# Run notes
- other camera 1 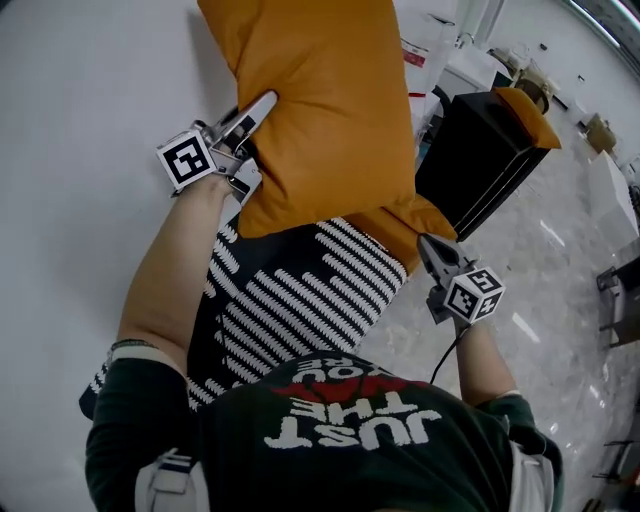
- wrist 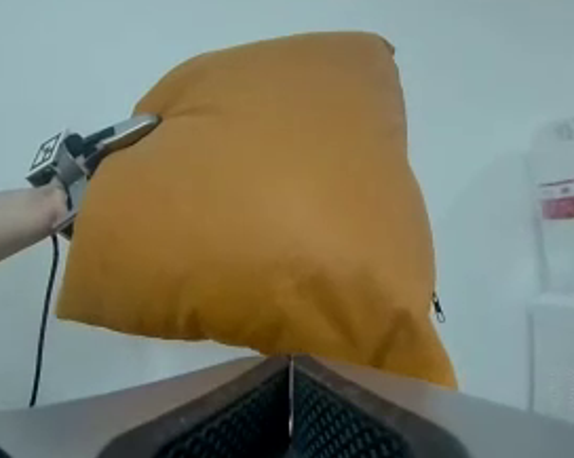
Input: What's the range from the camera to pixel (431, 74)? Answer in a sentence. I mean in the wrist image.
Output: Its depth is about 786 mm.
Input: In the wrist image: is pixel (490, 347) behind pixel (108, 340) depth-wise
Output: Yes
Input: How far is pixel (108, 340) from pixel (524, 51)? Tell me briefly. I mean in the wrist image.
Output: Just about 1504 mm.
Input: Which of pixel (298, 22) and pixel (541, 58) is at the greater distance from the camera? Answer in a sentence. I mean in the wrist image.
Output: Pixel (541, 58) is the farther one.
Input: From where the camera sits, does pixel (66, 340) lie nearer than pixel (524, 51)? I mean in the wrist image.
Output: Yes
